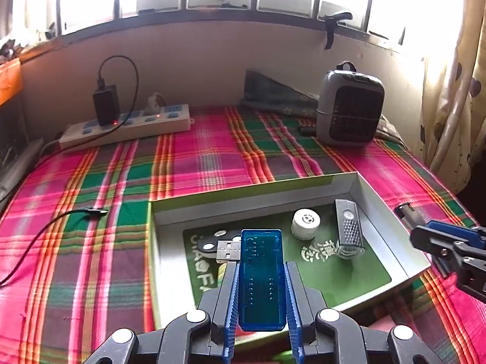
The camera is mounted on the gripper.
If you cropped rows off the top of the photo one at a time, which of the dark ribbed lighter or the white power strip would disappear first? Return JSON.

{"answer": "the white power strip"}

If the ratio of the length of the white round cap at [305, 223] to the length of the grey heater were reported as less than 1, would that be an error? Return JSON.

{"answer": "no"}

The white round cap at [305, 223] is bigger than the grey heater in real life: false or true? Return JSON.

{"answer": "false"}

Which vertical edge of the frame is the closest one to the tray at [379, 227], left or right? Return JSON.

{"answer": "right"}

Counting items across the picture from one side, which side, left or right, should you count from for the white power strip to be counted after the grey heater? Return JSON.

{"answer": "right"}

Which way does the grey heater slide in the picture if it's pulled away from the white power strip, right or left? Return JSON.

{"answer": "right"}

